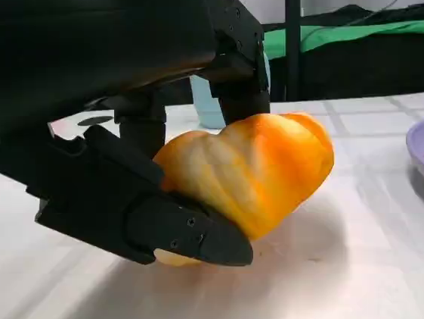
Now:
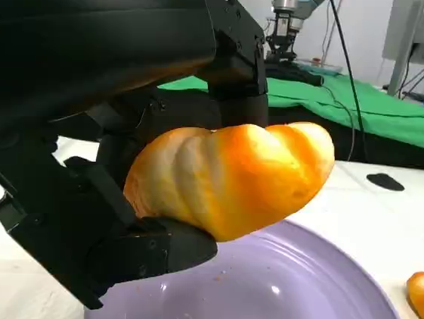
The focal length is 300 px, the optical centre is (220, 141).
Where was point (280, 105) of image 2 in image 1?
out of view
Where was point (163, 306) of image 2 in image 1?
out of view
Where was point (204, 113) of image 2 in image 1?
[392, 56]
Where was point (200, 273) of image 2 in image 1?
out of view
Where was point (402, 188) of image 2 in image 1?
out of view
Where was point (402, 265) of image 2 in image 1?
out of view
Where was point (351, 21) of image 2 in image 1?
out of view
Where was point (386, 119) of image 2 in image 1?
out of view
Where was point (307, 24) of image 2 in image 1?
out of view
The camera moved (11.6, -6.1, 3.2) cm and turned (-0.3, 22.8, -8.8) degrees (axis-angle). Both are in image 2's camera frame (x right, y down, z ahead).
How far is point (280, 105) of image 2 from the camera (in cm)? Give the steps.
Match in image 1: out of view, so can't triangulate
Depth by eye ≈ 51.7 cm
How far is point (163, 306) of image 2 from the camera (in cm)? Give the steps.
Match in image 1: out of view, so can't triangulate
Depth by eye ≈ 19.5 cm
